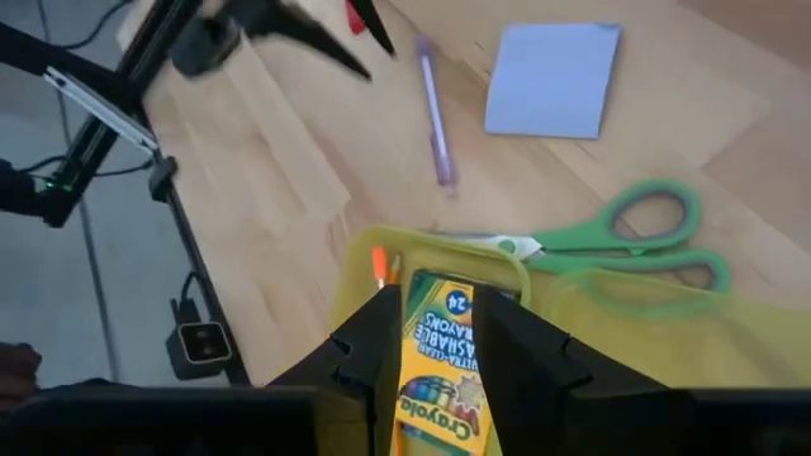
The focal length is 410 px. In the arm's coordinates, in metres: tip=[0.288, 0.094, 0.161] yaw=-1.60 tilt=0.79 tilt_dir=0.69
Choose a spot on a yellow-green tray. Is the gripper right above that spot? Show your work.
Yellow-green tray: at (608, 304)
Spot straight below the gripper: (578, 310)
Error right in the image ~ 0.018 m
Error up in the image ~ 0.003 m
Image right, in the arm's axes = (cos(yaw), sin(yaw)) = (cos(-1.60), sin(-1.60)) = (-0.029, -1.000)
Image up, in the arm's axes = (-sin(yaw), cos(yaw)) = (1.000, -0.029)
Move = error right * image right + error up * image up = 0.018 * (-0.029, -1.000) + 0.003 * (1.000, -0.029) = (0.002, -0.018) m
Goal = tip + move = (0.288, 0.094) + (0.002, -0.018) = (0.290, 0.076) m
Length of the move = sqrt(0.002**2 + (-0.018)**2) = 0.018 m
Lined up (within 0.02 m)? 0.018 < 0.02, so yes
